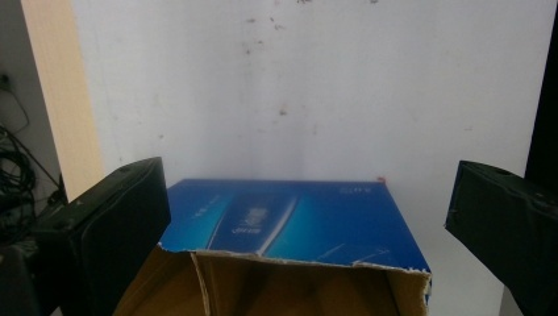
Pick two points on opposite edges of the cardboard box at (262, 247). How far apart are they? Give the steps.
Physical span ≈ 17.7 cm
Opposite edges: (161, 247), (419, 249)
Span in the image = √((419 − 161)² + (249 − 247)²) = 258 px
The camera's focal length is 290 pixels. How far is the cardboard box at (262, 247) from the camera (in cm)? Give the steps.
Depth = focal length × physical span ÷ span in the image = 290 × 17.7 ÷ 258 = 19.9 cm
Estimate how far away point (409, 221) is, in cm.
33.2
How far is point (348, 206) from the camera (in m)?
0.263
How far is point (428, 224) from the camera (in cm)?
32.9
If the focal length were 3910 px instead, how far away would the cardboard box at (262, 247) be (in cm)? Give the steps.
Depth = focal length × physical span ÷ span in the image = 3910 × 17.7 ÷ 258 = 268.2 cm
